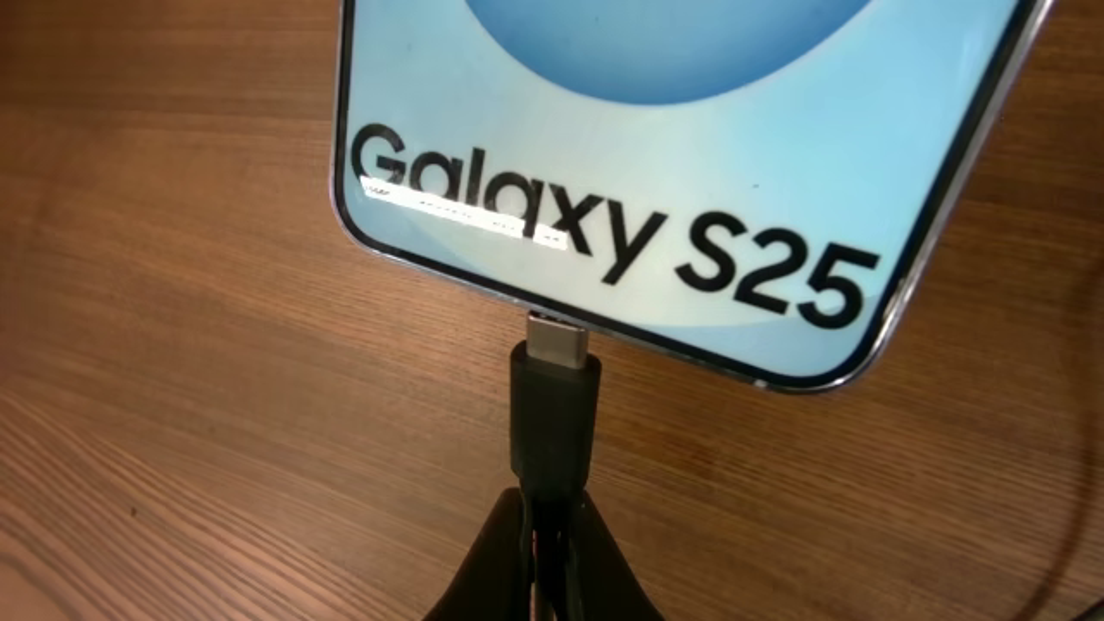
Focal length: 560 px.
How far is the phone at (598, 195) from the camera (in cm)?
6.4
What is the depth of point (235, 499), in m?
0.348
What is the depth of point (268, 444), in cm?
34.7
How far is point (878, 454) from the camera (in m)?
0.246
